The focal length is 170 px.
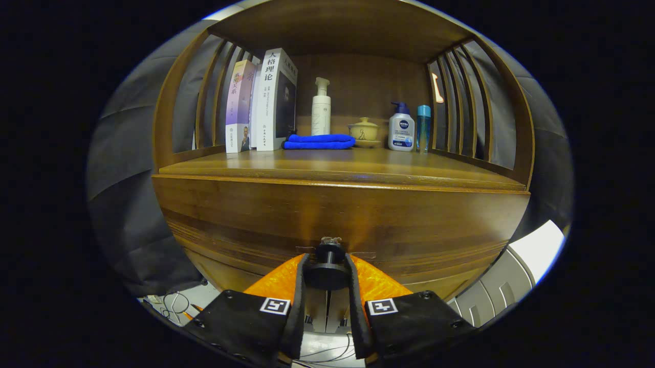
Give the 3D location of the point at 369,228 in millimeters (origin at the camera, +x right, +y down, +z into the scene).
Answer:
(32, 36, 136)

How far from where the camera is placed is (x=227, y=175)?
0.454ft

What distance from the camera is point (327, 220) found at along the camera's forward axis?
0.449ft

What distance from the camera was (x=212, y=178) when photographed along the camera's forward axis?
135 millimetres

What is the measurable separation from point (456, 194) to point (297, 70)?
0.536 metres

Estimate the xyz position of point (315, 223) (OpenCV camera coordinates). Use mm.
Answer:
(-13, 31, 139)

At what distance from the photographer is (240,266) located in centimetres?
16.9

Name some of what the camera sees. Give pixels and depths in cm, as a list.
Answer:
- wooden countertop (337, 168): 14.1 cm
- blue pump (401, 129): 34.2 cm
- small yellow lidded pot (364, 132): 34.9 cm
- slim blue bottle (423, 128): 34.1 cm
- white pump bottle (321, 107): 32.6 cm
- dark round knob (329, 266): 10.9 cm

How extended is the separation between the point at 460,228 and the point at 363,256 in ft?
0.356

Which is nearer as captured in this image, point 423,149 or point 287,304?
point 287,304

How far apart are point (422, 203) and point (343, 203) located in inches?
2.63

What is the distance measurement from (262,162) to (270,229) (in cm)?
8.0

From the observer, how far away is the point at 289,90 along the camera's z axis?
1.044 ft

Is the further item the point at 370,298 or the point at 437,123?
the point at 437,123

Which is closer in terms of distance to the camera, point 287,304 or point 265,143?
point 287,304

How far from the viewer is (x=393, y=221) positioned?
0.132m

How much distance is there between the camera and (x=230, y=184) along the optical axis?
0.134 metres

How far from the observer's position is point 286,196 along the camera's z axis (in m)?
0.134
